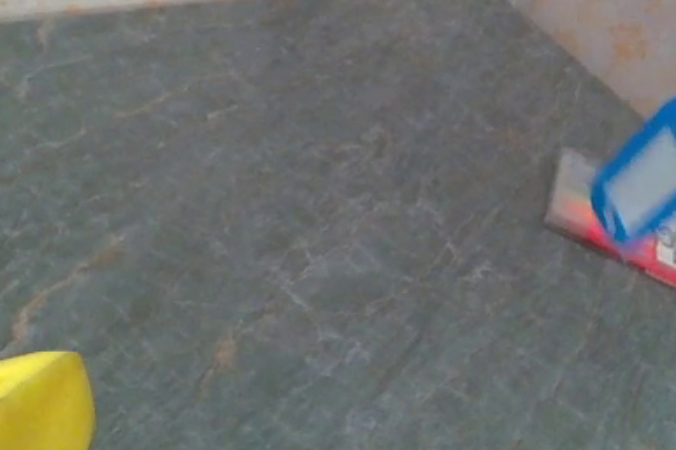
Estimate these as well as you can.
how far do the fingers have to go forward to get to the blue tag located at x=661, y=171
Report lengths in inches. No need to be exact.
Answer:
3 in in the pointing direction.
